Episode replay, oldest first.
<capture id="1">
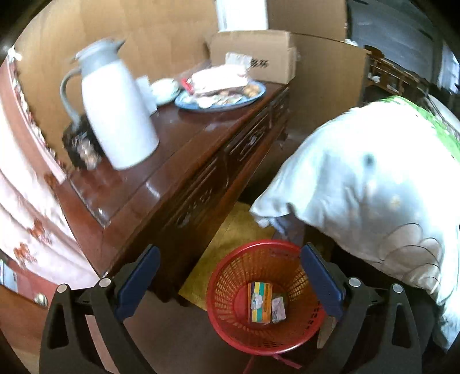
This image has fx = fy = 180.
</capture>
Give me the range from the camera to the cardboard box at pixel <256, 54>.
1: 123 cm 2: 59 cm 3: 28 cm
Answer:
2
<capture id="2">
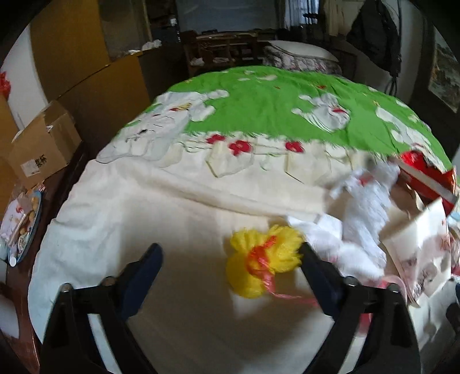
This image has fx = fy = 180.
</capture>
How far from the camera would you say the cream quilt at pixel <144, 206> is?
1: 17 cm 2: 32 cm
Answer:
1
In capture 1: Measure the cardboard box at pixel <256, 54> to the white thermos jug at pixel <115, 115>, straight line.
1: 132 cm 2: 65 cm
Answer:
2
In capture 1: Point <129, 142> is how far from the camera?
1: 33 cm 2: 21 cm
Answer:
1
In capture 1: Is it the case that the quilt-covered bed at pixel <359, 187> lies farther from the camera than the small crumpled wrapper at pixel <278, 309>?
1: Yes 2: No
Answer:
2
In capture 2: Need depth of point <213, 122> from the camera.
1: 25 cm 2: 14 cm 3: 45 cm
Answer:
1
